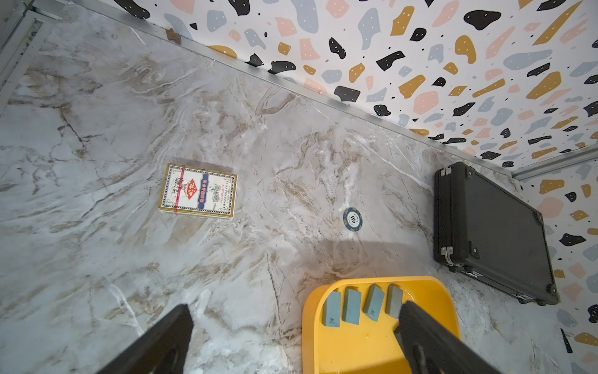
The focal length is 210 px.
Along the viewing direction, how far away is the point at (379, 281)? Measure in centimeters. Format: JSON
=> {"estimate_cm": 28.5}
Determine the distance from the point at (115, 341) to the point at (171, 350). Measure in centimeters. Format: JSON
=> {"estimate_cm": 22.0}
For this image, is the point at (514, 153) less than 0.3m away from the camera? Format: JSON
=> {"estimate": false}
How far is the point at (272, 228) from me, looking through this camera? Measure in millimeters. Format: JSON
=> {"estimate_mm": 316}
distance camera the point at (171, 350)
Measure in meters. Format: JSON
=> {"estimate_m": 0.080}
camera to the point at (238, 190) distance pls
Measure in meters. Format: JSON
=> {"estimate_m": 0.312}
